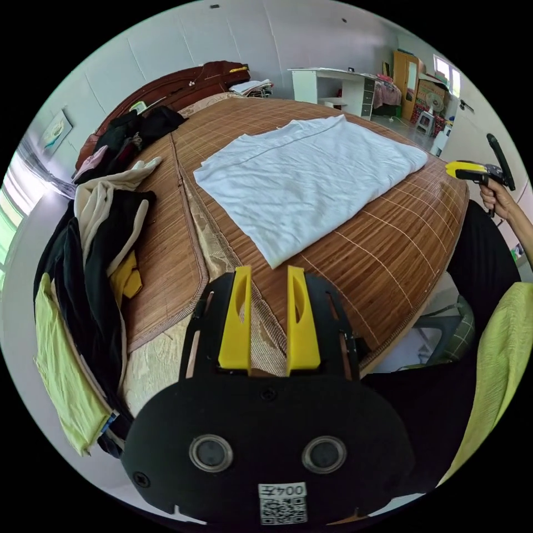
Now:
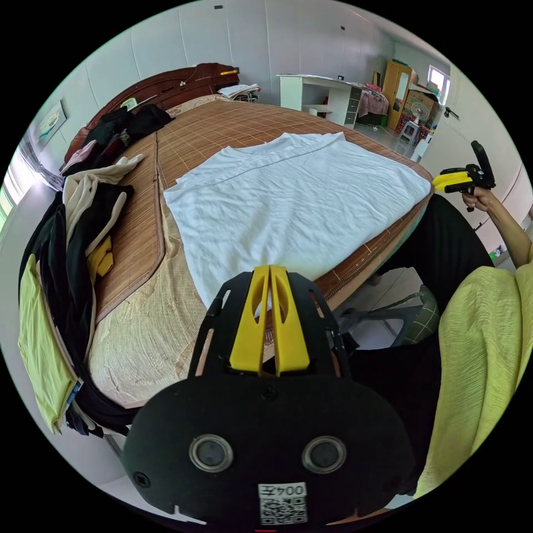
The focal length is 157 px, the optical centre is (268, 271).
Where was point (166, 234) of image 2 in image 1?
[206, 252]
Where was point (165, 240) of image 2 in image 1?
[205, 260]
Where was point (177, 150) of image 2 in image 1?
[199, 150]
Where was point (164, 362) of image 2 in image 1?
hidden
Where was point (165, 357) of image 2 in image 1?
hidden
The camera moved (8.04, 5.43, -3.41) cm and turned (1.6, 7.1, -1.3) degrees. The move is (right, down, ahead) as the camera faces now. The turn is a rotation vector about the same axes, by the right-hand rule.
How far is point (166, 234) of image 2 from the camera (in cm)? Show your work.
Match in image 1: (206, 252)
Lens distortion: too large to triangulate
Depth ≈ 32.2 cm
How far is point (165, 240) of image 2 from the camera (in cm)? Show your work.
Match in image 1: (205, 260)
Lens distortion: too large to triangulate
Depth ≈ 31.5 cm
